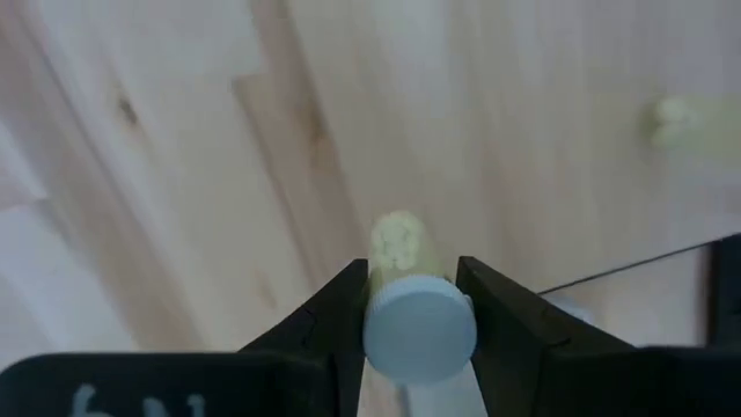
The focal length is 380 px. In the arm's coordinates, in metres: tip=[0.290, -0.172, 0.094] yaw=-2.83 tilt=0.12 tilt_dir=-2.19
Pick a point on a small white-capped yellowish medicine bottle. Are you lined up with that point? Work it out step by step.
Small white-capped yellowish medicine bottle: at (420, 322)
Where the gripper would land: (411, 274)
Gap right in the picture: about -0.004 m
Gap up in the picture: about 0.002 m
Picture right, in the arm's axes = (cos(yaw), sin(yaw)) = (cos(-2.83), sin(-2.83)) = (-0.952, -0.307)
Picture up, in the arm's axes = (-sin(yaw), cos(yaw)) = (0.307, -0.952)
Move = gap right * picture right + gap up * picture up = -0.004 * (-0.952, -0.307) + 0.002 * (0.307, -0.952) = (0.004, -0.001) m
New position = tip + move = (0.290, -0.172) + (0.004, -0.001) = (0.294, -0.173) m
Distance to move = sqrt(0.004^2 + (-0.001)^2) = 0.004 m
Lined up (within 0.02 m)? 0.004 < 0.02, so yes
